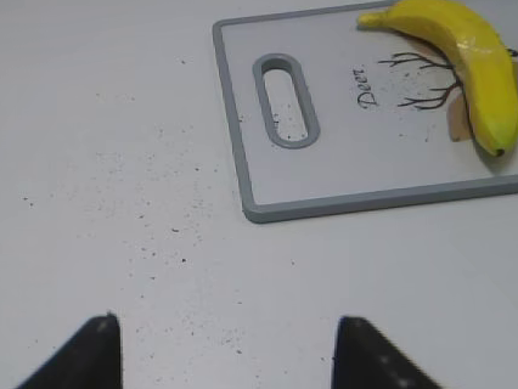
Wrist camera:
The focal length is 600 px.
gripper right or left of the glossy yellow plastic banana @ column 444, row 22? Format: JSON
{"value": "left"}
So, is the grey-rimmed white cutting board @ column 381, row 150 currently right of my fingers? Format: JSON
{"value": true}
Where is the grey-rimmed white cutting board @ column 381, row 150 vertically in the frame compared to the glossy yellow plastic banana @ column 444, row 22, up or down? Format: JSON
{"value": "down"}
